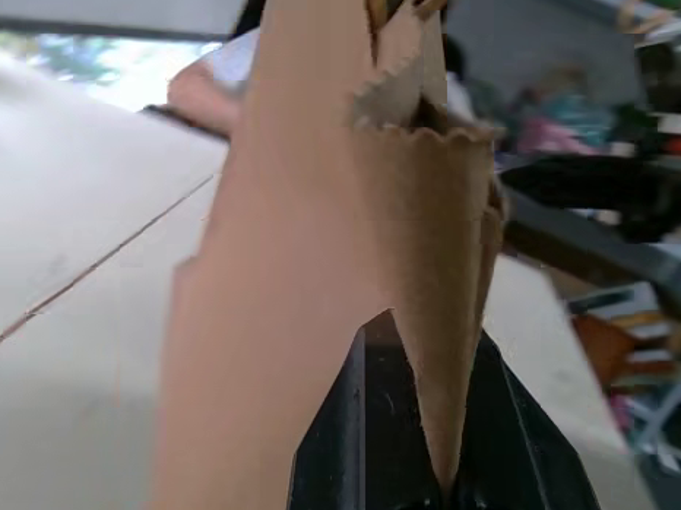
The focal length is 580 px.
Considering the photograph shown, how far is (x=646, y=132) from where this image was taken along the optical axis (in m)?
0.35

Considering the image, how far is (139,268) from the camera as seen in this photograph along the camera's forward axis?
38.8 cm

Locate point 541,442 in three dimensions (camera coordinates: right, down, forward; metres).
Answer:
(0.022, 0.021, 0.062)

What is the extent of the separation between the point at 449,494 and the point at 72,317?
0.31 metres

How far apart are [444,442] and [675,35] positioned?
37.9cm

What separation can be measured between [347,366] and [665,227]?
1.072 feet

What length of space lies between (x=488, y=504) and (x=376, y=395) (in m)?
0.02

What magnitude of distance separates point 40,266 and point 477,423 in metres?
0.35

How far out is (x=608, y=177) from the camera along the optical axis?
0.32 meters

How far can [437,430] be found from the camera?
0.06 meters

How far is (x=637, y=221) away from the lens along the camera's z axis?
334mm

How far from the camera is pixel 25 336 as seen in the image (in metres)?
0.29

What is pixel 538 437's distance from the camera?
0.206 feet

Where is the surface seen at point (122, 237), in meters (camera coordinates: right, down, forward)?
(-0.155, -0.012, 0.415)

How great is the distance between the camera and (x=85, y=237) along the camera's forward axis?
39.9 cm

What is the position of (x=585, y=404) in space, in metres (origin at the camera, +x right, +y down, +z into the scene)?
(0.200, 0.122, 0.458)

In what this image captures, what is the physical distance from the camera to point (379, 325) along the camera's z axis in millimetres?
77
